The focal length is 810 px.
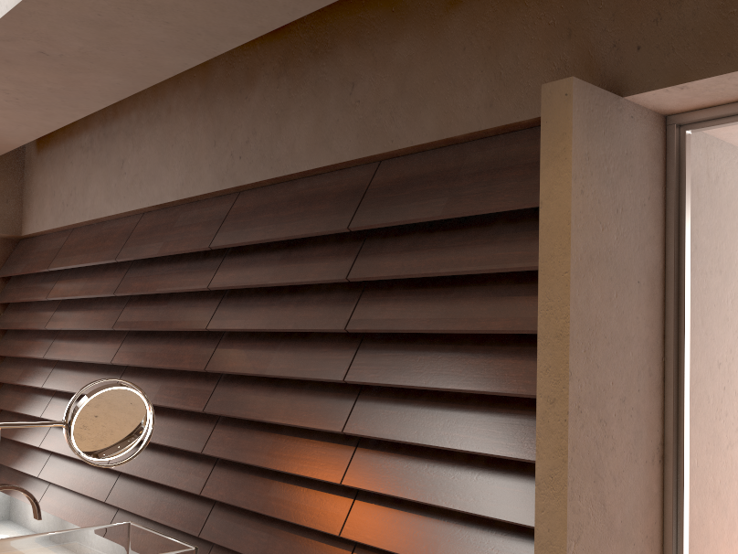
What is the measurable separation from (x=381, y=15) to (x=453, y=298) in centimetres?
116

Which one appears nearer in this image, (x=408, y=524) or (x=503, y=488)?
(x=503, y=488)

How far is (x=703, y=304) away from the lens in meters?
2.38

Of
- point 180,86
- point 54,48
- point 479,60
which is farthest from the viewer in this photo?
point 180,86

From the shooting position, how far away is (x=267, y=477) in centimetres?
342

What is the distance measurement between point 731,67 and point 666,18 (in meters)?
0.25

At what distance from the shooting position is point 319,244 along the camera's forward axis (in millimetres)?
3305

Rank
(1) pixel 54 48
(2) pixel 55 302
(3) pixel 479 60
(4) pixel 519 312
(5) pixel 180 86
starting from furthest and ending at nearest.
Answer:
1. (2) pixel 55 302
2. (5) pixel 180 86
3. (1) pixel 54 48
4. (3) pixel 479 60
5. (4) pixel 519 312

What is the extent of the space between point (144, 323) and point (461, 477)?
2.21 meters

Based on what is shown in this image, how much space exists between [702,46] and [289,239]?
1871 mm

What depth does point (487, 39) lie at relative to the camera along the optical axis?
271 cm

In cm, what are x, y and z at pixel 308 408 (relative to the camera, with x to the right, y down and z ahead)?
(-24, 52, 320)

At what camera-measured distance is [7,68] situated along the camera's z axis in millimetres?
3725

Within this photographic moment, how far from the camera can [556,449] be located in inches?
82.5

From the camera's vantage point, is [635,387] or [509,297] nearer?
[635,387]

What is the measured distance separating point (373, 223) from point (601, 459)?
1199 mm

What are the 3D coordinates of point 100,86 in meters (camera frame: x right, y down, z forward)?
(-1.30, -0.92, 3.96)

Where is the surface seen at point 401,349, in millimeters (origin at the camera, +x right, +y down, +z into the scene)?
(116, 259, 2881)

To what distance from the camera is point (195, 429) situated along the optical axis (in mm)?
3839

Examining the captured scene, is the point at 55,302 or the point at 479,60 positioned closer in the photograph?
the point at 479,60

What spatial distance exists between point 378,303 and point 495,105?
0.82m

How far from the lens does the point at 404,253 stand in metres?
2.88

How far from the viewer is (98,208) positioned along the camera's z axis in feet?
16.0
